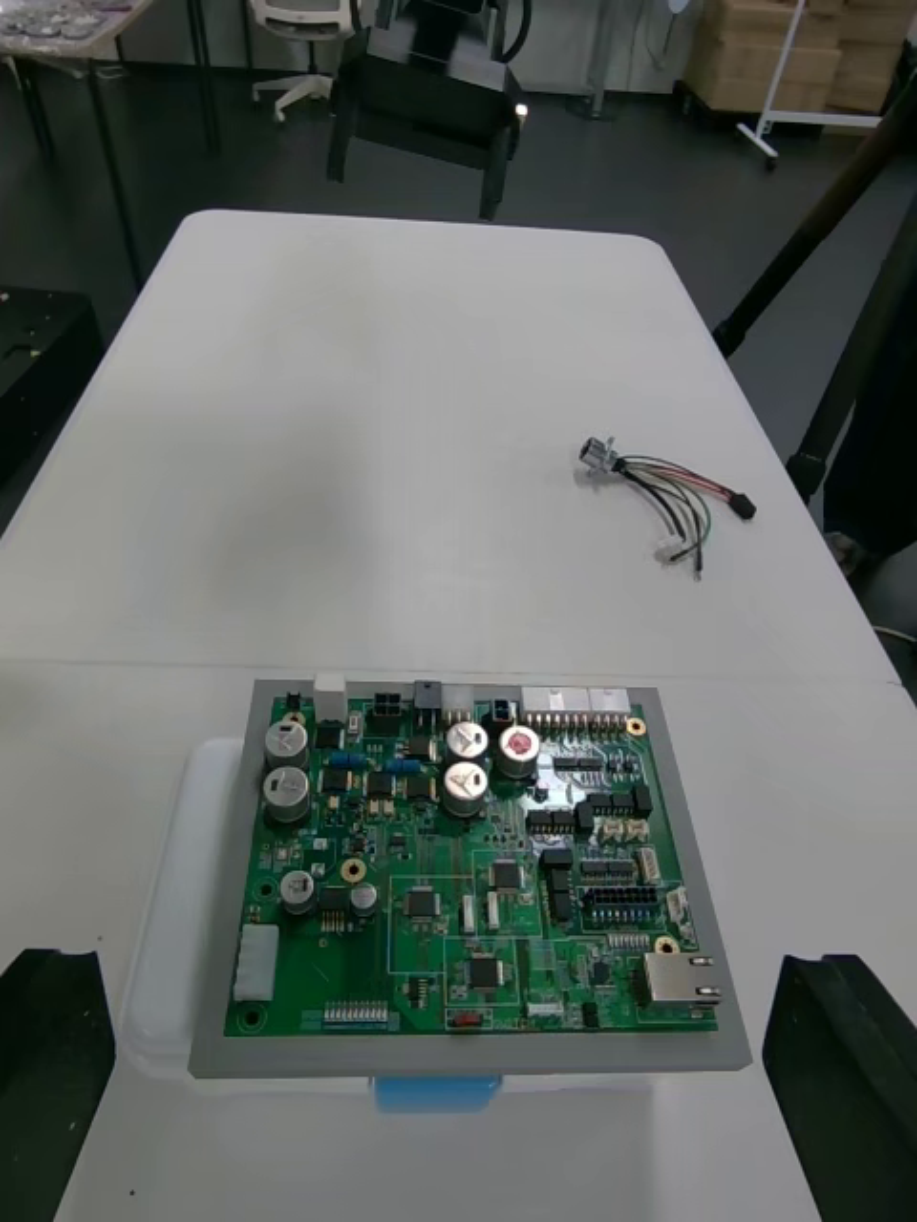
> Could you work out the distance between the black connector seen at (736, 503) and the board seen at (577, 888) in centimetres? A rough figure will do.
51 cm
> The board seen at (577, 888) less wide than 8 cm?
no
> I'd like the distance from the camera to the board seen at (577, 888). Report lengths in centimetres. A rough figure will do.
29 cm
